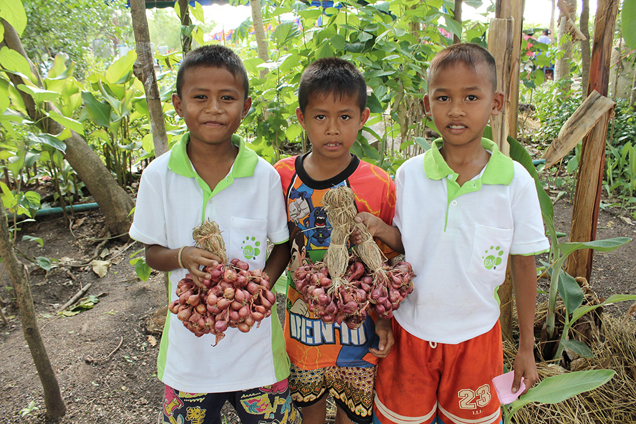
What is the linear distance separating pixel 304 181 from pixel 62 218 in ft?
12.0

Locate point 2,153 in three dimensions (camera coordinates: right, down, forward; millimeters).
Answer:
(-1940, -363, 2588)

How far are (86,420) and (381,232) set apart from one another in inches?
70.5

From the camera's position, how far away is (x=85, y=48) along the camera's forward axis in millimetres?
10664

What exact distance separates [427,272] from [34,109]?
136 inches

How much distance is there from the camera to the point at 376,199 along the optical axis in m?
1.57

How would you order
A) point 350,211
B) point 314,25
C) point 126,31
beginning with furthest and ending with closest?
point 126,31 → point 314,25 → point 350,211

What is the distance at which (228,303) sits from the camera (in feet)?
4.09

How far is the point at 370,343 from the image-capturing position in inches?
62.3

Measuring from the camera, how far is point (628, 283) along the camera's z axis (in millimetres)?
3033

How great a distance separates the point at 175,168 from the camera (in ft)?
4.83

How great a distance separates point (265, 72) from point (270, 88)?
119cm

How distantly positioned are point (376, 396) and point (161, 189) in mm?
1117

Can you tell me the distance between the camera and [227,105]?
4.82 feet

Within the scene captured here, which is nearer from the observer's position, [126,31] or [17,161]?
[17,161]

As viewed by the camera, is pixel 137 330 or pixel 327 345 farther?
pixel 137 330

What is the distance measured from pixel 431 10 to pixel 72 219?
12.6 feet

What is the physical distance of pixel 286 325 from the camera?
5.55ft

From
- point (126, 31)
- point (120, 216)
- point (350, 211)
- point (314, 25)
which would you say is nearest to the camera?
point (350, 211)

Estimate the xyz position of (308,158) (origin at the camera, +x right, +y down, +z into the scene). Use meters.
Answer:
(-0.04, -0.21, 1.64)

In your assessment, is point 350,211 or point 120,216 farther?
point 120,216

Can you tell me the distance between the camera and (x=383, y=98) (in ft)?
7.61

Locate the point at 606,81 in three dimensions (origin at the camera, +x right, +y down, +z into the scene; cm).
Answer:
(143, -64, 208)
